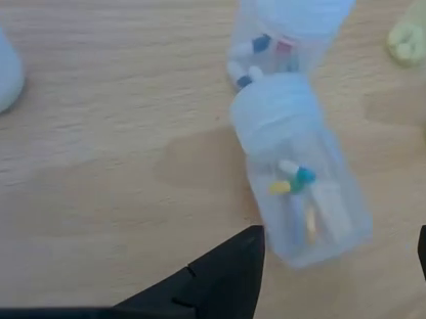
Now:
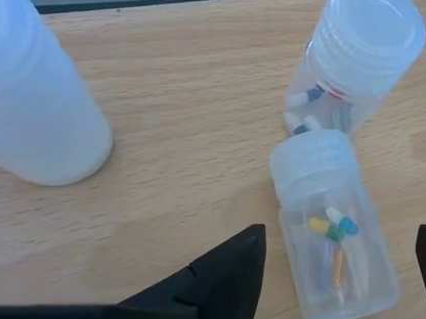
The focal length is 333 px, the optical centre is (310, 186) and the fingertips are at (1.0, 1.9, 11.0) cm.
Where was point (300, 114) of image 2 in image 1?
[244, 64]
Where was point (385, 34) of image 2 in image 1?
out of view
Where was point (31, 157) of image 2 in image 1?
out of view
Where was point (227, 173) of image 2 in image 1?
[163, 121]
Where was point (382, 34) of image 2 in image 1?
out of view
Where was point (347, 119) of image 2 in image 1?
[293, 69]
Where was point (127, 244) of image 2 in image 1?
[44, 191]
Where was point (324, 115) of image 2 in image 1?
[270, 66]
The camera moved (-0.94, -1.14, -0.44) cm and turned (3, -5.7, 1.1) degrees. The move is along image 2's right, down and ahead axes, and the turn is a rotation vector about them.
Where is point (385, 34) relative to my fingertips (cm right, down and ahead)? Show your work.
Same point in image 1: out of view, so can't triangulate
Estimated depth: about 9.8 cm
Right of the camera = (x - centre x) * depth / focal length = (385 - 310) * 9.8 / 333 = 2.2 cm
Down from the camera = (y - centre y) * depth / focal length = (34 - 186) * 9.8 / 333 = -4.5 cm
From the fingertips = (right, down, depth) - fingertips = (2.2, -4.5, 9.8) - (1.0, 1.9, 11.0) = (1.2, -6.4, -1.2) cm
Between the fingers? no
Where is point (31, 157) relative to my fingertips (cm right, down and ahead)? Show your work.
Same point in image 1: out of view, so can't triangulate
Estimated depth: about 9.9 cm
Right of the camera = (x - centre x) * depth / focal length = (31 - 310) * 9.9 / 333 = -8.3 cm
Down from the camera = (y - centre y) * depth / focal length = (157 - 186) * 9.9 / 333 = -0.9 cm
From the fingertips = (right, down, depth) - fingertips = (-8.3, -0.9, 9.9) - (1.0, 1.9, 11.0) = (-9.3, -2.8, -1.1) cm
Between the fingers? no
